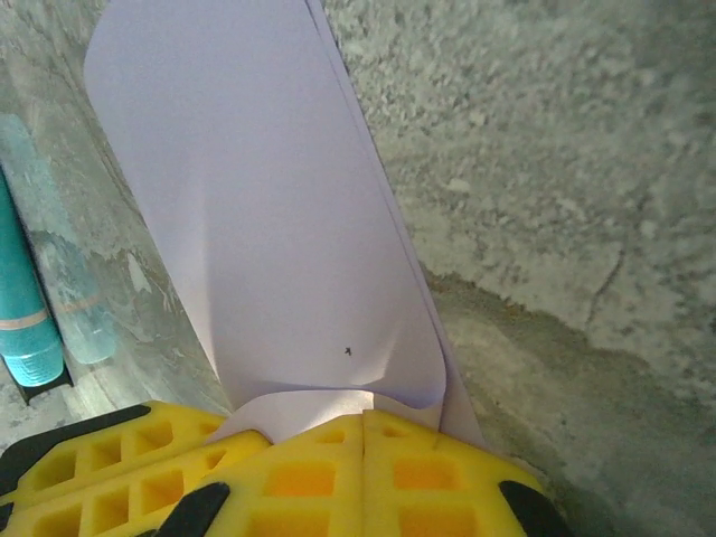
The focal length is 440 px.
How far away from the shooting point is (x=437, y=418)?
0.08m

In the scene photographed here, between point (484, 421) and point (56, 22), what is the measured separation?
0.19 metres

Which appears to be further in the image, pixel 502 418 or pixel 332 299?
pixel 332 299

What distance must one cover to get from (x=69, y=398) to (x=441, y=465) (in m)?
0.62

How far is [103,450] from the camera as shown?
126 millimetres

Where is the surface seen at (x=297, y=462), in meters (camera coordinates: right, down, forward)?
(-0.010, 0.032, 0.071)

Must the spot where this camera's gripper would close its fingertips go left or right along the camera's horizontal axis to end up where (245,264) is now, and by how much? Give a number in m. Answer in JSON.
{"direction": "left", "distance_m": 0.030}

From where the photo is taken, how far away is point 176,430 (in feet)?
0.42

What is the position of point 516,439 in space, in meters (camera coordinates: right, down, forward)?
(0.025, 0.027, 0.068)

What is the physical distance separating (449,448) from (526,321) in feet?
0.09

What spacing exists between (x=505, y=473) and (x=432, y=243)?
0.04 metres

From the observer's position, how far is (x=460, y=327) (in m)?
0.07

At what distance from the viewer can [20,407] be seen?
602mm

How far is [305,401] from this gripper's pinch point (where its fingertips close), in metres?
0.02

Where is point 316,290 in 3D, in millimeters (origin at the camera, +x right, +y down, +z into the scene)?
(-9, 4, 92)

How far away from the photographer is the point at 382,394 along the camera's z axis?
3.46 inches

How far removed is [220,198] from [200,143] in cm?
1.4

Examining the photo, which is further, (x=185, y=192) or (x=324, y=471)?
(x=185, y=192)

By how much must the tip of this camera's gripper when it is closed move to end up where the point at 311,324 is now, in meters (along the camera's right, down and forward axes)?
(-0.012, -0.023, 0.004)

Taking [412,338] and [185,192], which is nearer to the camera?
[412,338]

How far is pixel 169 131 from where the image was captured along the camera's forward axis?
0.12 metres

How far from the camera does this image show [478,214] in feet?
0.20

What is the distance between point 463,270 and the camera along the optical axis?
0.213ft

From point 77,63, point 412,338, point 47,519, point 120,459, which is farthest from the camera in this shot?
point 77,63

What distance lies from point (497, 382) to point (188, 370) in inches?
5.50

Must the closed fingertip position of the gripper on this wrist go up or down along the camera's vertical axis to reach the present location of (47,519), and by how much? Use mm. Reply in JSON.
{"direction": "down", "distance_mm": 25}

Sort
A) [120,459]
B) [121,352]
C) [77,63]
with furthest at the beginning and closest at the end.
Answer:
[121,352]
[77,63]
[120,459]
